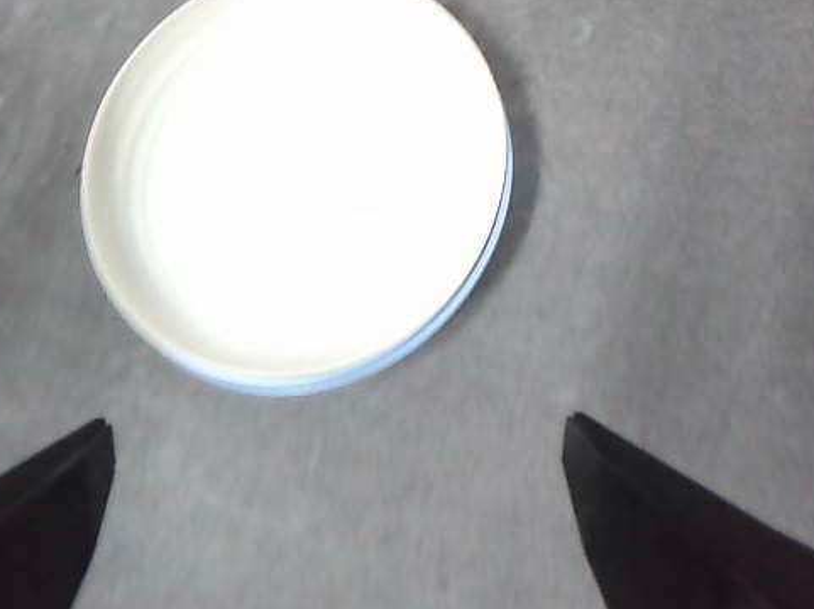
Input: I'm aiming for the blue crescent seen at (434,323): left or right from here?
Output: right
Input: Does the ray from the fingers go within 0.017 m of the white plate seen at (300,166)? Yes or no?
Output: no
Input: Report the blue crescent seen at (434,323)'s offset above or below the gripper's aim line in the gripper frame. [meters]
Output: down 0.072
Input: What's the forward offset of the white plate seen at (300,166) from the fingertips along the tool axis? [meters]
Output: 0.270
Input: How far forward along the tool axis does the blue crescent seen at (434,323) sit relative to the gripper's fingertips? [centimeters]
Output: 18.9
